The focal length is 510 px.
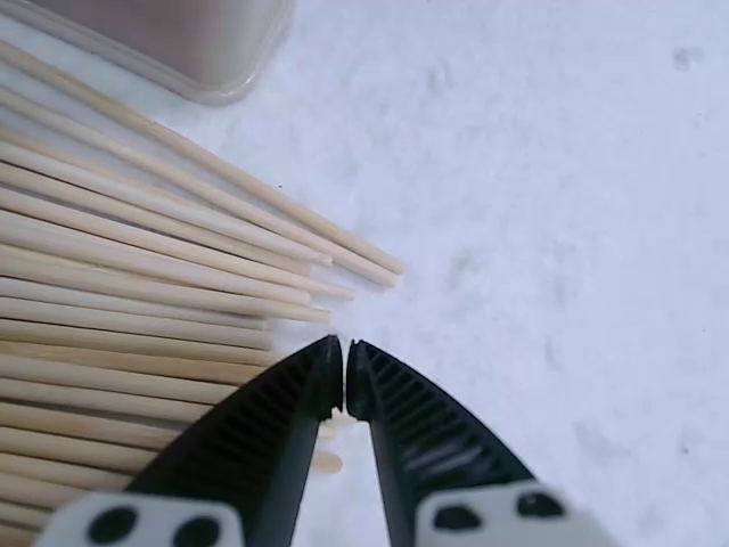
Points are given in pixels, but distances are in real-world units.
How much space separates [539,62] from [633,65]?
5.9 centimetres

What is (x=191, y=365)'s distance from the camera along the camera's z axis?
0.164 m

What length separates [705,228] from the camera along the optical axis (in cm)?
24.5

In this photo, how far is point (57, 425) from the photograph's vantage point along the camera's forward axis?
14.7 centimetres

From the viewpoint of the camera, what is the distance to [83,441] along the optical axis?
5.82 inches

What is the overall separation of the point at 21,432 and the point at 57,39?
5.36 inches

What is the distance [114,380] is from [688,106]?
0.294 m

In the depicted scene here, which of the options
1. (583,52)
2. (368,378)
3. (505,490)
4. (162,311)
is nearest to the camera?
(505,490)

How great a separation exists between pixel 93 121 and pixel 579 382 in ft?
0.660

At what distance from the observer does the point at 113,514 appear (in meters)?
0.074

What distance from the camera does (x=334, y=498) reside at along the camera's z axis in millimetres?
165

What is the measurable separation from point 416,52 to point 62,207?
155mm

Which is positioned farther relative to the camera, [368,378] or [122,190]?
[122,190]

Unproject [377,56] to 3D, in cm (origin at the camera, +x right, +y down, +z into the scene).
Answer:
(0.1, -9.4, 22.3)

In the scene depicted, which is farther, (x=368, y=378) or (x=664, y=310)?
(x=664, y=310)

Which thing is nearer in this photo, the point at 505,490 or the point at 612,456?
the point at 505,490

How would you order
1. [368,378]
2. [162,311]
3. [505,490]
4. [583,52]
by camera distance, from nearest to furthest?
[505,490]
[368,378]
[162,311]
[583,52]

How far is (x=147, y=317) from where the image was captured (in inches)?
6.47

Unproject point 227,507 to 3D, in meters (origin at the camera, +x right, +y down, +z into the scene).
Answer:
(-0.022, 0.034, 0.076)

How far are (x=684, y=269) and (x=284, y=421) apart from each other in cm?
20.7

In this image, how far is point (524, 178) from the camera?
0.737ft

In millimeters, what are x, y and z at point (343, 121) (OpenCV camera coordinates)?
(-13, -62, 207)

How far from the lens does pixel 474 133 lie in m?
0.225
